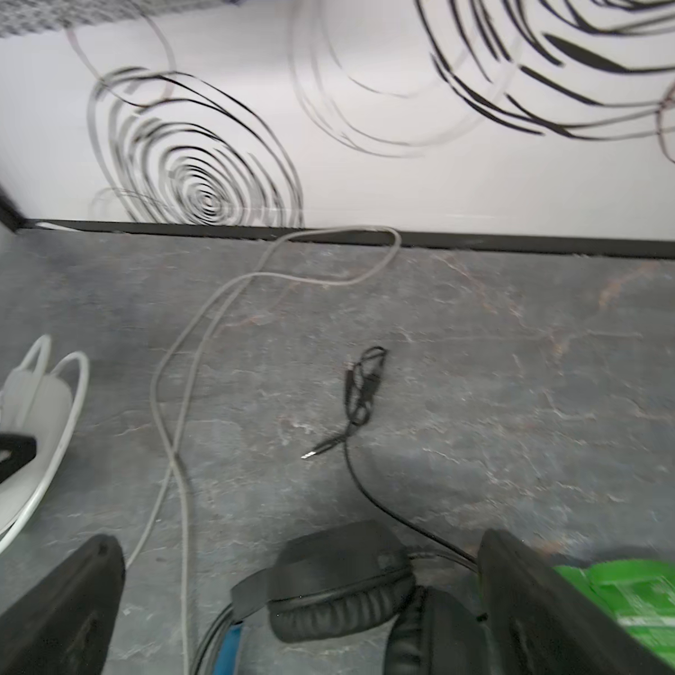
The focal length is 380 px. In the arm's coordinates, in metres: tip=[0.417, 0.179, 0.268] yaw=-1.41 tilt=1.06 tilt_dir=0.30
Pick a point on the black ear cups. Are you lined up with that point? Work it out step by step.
Black ear cups: pixel (337, 584)
Where the gripper would land, going straight down: (357, 578)
Offset right in the picture ≈ -0.011 m
Offset up in the picture ≈ -0.002 m
Picture right, in the arm's axes = (cos(yaw), sin(yaw)) = (cos(-1.41), sin(-1.41)) = (0.160, -0.987)
Picture up, in the arm's axes = (-sin(yaw), cos(yaw)) = (0.987, 0.160)
Move = offset right × picture right + offset up × picture up = -0.011 × (0.160, -0.987) + (-0.002) × (0.987, 0.160) = (-0.004, 0.011) m
New position = tip + move = (0.417, 0.179) + (-0.004, 0.011) = (0.413, 0.190) m
Length of the move = √((-0.004)² + 0.011²) = 0.012 m
Lined up (within 0.02 m)? 0.012 < 0.02, so yes
